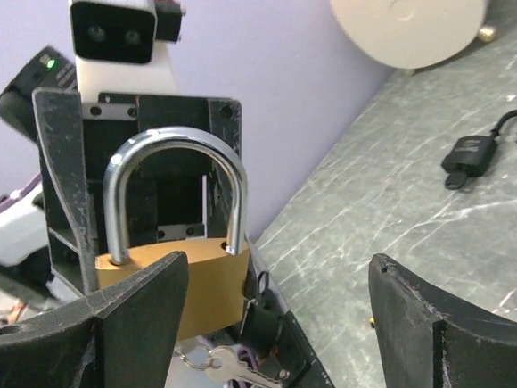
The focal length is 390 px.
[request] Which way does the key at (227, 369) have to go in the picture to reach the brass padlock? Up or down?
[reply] up
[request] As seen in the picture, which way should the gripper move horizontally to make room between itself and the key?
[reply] right
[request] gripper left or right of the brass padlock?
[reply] right
